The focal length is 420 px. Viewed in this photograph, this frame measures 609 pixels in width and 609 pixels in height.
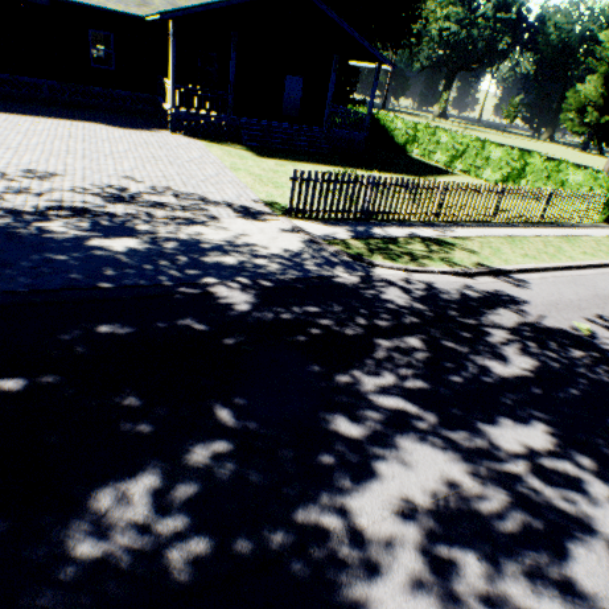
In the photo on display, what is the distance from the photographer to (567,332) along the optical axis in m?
7.57

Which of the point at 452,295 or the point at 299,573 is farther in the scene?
the point at 452,295

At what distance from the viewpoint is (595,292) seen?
9607mm

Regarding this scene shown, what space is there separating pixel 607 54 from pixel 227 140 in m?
65.9

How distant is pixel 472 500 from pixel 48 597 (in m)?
3.51

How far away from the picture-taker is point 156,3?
21166mm

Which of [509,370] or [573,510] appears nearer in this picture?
[573,510]

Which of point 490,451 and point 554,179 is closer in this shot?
point 490,451

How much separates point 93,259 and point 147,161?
7.95m

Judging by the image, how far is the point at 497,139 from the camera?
183 ft

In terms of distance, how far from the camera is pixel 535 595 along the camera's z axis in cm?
337

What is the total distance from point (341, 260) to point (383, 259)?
39.3 inches

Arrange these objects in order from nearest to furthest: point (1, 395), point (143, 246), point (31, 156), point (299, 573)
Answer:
1. point (299, 573)
2. point (1, 395)
3. point (143, 246)
4. point (31, 156)

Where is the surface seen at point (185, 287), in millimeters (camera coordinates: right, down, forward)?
(-1899, -291, 6971)

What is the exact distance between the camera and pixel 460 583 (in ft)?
11.1

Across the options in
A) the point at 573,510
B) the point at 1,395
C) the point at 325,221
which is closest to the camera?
the point at 573,510

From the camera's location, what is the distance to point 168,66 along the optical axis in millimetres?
21988

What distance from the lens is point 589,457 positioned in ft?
15.7

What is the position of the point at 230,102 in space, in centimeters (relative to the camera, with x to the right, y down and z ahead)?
(-334, -928, 1932)

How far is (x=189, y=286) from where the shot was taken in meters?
7.03

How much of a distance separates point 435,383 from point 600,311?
5.58 metres

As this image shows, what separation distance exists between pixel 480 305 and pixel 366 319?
8.61 ft

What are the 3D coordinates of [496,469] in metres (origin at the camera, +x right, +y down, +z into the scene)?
(2.06, 1.76, 4.46)
